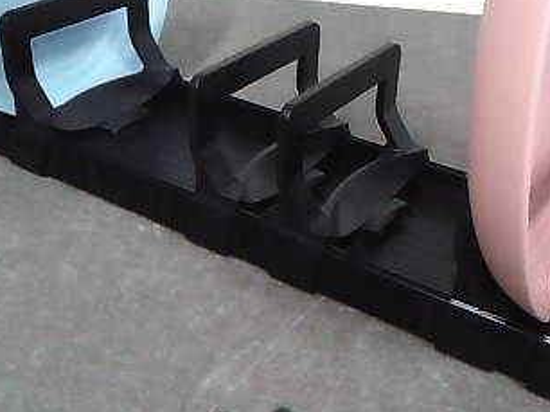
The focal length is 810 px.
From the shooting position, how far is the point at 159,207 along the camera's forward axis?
0.385 m

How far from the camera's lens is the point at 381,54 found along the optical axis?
390 millimetres

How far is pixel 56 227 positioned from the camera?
0.380 metres

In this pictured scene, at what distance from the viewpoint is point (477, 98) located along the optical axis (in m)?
0.247

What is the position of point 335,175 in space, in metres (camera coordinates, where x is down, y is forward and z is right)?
(-0.016, 0.418, 0.031)

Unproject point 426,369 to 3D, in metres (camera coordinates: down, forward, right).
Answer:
(0.063, 0.314, 0.059)

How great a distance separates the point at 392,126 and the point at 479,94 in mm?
169

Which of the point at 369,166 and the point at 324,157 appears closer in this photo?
the point at 369,166

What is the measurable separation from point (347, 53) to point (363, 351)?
13.22 inches

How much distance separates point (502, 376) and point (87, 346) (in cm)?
16.1

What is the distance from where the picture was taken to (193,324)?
0.326 meters

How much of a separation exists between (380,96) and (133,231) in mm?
138

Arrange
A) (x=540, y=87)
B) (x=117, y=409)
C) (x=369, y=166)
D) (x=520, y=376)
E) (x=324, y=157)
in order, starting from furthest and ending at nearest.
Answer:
(x=324, y=157), (x=369, y=166), (x=520, y=376), (x=117, y=409), (x=540, y=87)

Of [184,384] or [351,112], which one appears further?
[351,112]

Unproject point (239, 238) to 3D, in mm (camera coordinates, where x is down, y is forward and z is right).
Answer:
(15, 363, -16)

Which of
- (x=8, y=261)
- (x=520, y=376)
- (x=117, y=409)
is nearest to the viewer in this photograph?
(x=117, y=409)

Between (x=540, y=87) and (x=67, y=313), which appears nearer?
(x=540, y=87)

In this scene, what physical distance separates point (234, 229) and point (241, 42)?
11.12 inches

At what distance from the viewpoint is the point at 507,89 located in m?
0.235

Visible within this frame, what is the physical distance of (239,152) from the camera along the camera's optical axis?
17.21 inches

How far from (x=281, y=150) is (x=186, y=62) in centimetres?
24.7

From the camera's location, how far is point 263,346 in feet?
1.045

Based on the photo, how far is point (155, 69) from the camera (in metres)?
0.485
